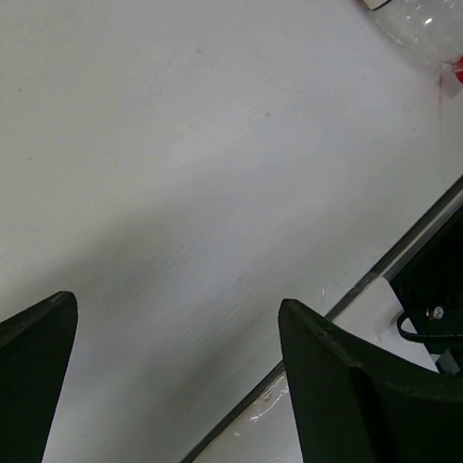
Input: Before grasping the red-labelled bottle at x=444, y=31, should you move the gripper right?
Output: yes
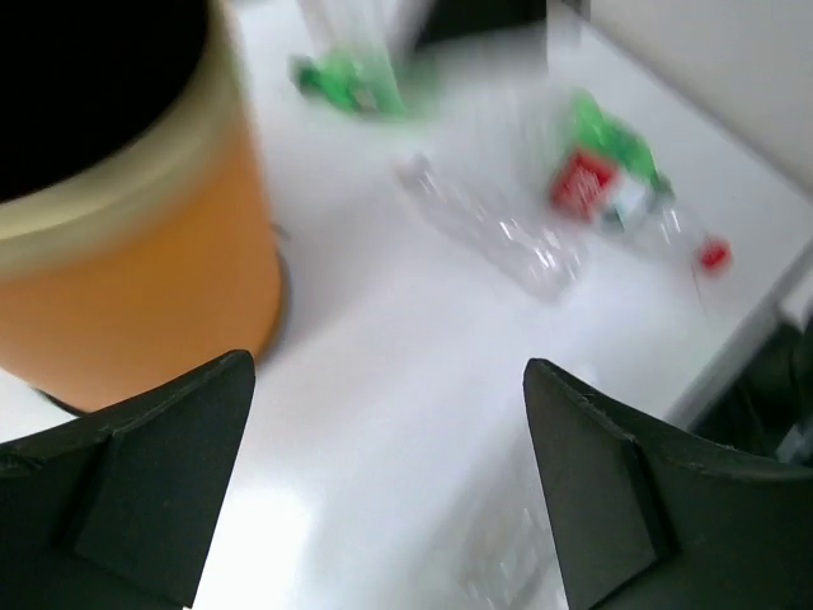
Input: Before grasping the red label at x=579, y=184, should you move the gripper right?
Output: yes
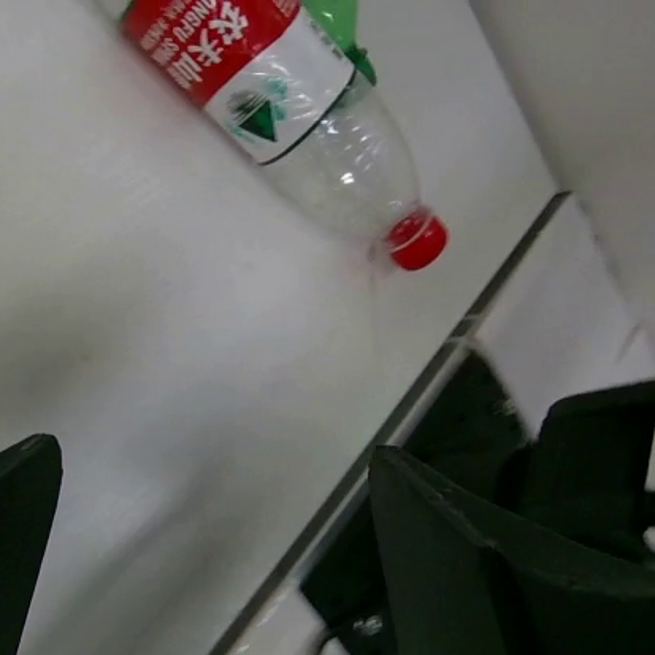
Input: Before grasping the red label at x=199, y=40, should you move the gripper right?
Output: no
